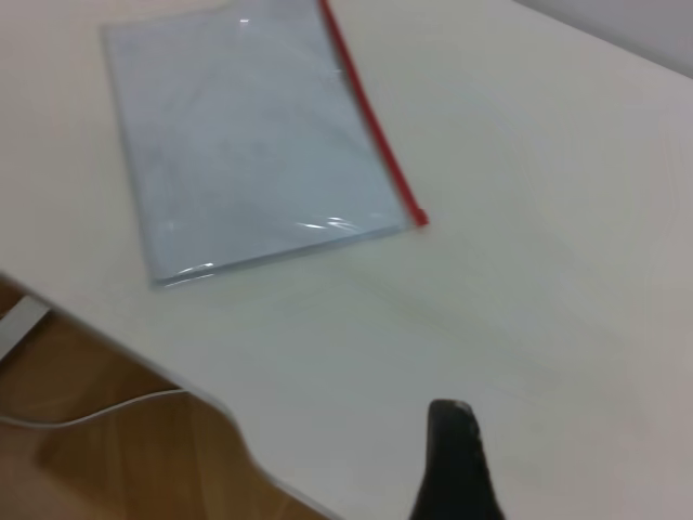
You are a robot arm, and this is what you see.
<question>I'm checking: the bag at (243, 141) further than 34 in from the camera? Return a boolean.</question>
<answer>false</answer>
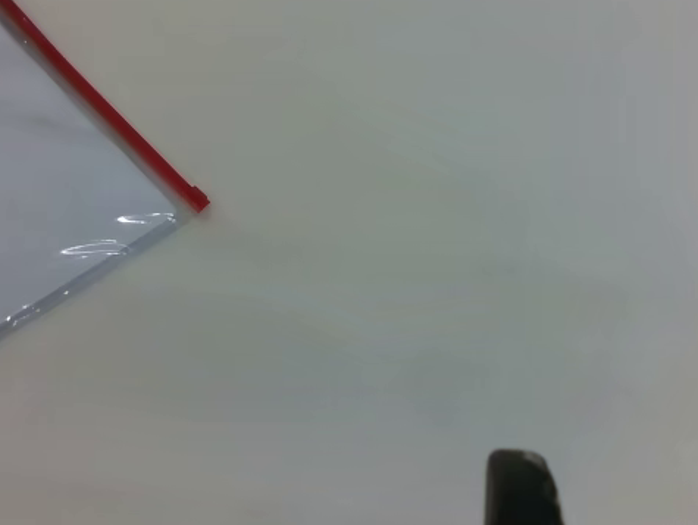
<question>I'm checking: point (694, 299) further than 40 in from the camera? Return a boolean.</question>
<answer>false</answer>
